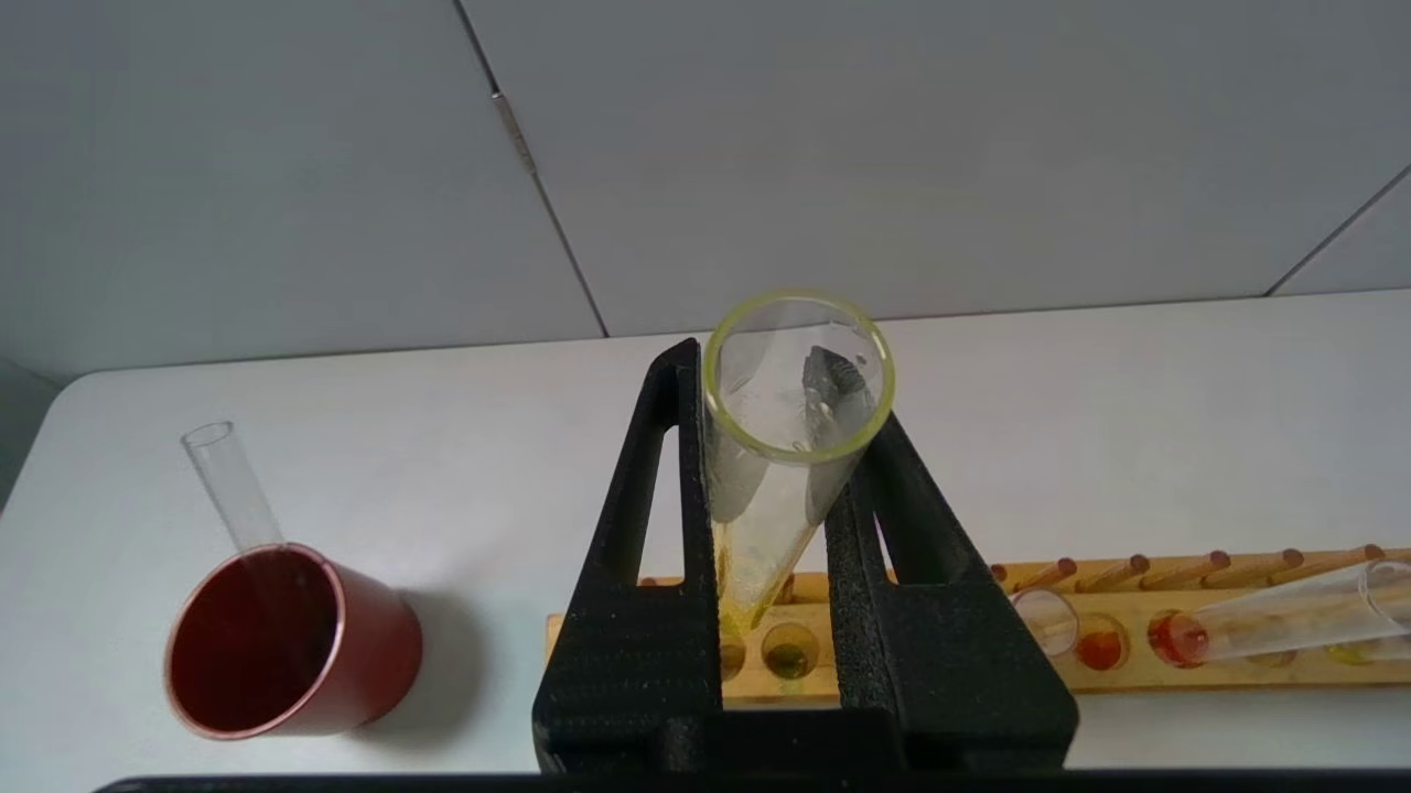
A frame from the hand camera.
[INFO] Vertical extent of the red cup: 9 cm
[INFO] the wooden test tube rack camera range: 28 cm
